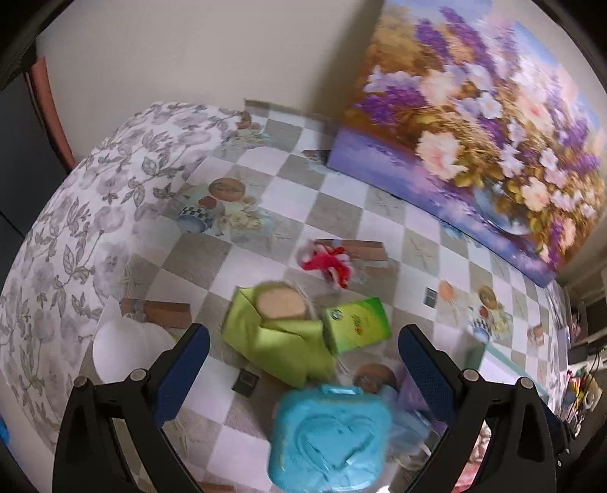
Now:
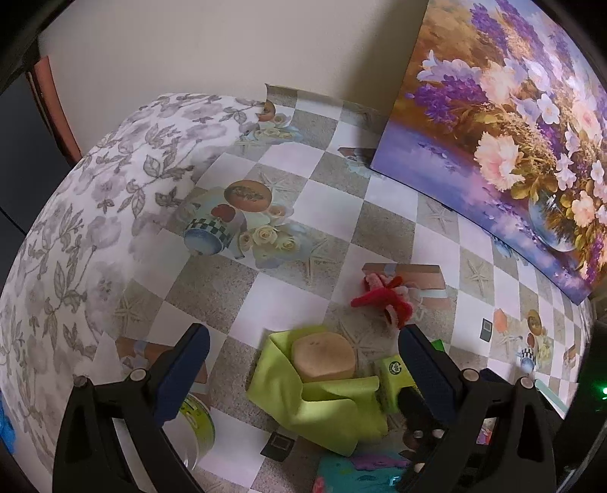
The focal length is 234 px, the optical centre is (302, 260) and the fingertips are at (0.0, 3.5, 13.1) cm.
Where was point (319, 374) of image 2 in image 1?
[276, 316]
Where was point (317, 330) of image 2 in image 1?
[276, 286]
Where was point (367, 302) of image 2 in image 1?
[315, 266]
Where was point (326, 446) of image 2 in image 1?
[283, 379]
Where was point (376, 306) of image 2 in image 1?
[322, 269]
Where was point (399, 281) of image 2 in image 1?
[341, 250]
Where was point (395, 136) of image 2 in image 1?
[347, 139]
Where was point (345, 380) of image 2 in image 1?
[295, 320]
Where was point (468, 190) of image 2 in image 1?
[413, 181]
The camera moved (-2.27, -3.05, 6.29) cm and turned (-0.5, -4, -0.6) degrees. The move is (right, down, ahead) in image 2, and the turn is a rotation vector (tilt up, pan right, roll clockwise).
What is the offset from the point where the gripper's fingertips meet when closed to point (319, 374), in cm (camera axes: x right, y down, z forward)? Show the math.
In image 1: (276, 316)
Lens distortion: too large to triangulate
Depth ≈ 15.0 cm
Right of the camera ≈ 1.2 cm
Down from the camera ≈ 8.0 cm
Offset = (right, down, depth) − fingertips = (1.2, 8.0, 15.0) − (0.0, 3.5, 13.1) = (1.2, 4.5, 1.9) cm
Between the fingers? no
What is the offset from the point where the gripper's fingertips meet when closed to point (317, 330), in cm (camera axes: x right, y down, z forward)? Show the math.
In image 1: (276, 286)
Lens distortion: small
Without the rotation = (276, 286) rotated by (0.5, 4, 0.6) degrees = (292, 284)
Parallax in y = 284 − 330 = -46 px
Pixels from centre = 284 − 260 = 24 px
Depth = (focal length × move down − pixels from centre × move ahead) / parallax = (234 × (-3.05) − 24 × 6.29) / (-46) = (-713.7 − 150.96) / (-46) = -864.66 / (-46) = 18.8 cm
Right of the camera ≈ 1.3 cm
Down from the camera ≈ 5.8 cm
Offset = (right, down, depth) − fingertips = (1.3, 5.8, 18.8) − (0.0, 3.5, 13.1) = (1.3, 2.3, 5.7) cm
Between the fingers? no
